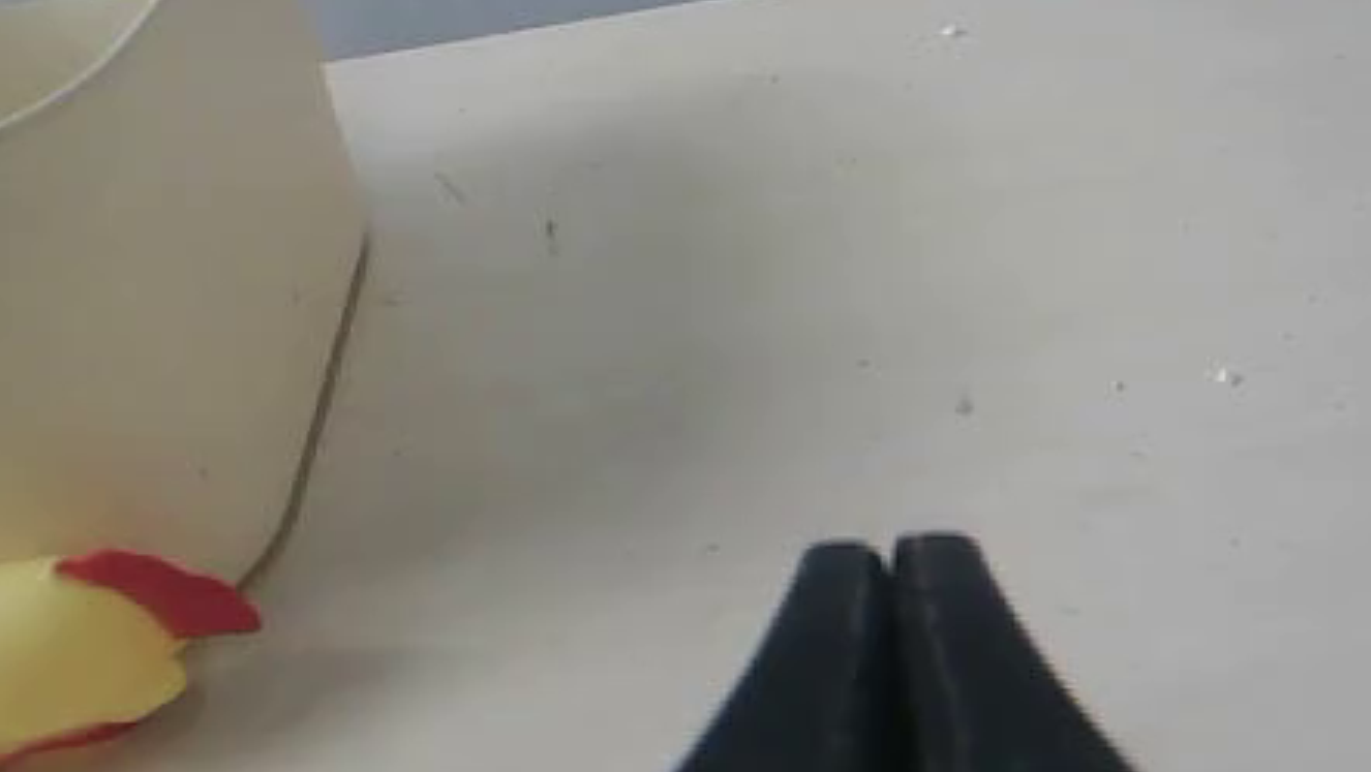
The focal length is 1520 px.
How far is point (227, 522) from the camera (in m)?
0.409
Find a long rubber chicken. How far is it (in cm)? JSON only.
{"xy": [35, 655], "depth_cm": 33.8}
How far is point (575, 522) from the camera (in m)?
0.410
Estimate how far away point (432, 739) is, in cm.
35.4
